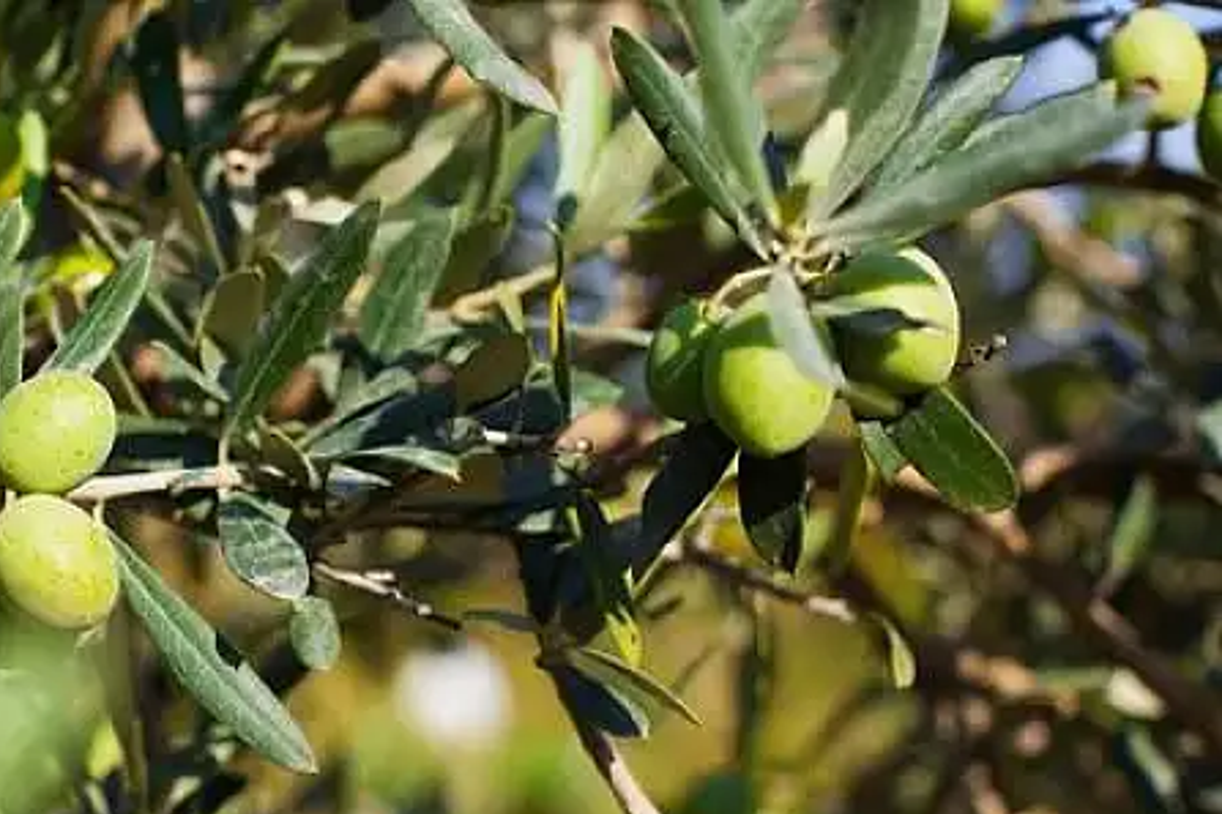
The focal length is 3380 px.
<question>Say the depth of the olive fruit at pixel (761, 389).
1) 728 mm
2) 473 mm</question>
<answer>2) 473 mm</answer>
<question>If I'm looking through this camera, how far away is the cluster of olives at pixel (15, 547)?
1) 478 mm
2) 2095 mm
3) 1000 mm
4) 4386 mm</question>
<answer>1) 478 mm</answer>
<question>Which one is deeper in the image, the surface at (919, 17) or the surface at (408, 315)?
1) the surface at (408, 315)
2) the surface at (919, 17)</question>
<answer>1) the surface at (408, 315)</answer>
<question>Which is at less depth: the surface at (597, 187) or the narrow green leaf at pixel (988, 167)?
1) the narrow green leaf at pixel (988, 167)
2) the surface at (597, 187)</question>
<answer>1) the narrow green leaf at pixel (988, 167)</answer>
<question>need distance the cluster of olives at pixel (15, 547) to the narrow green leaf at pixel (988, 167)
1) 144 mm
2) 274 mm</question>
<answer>1) 144 mm</answer>
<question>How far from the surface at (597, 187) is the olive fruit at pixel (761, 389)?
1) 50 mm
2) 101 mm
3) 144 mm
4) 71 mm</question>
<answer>3) 144 mm</answer>
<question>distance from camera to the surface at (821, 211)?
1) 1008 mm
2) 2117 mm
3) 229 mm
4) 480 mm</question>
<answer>4) 480 mm</answer>
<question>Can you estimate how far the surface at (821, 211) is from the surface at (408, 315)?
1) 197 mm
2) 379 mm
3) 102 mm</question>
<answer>3) 102 mm</answer>
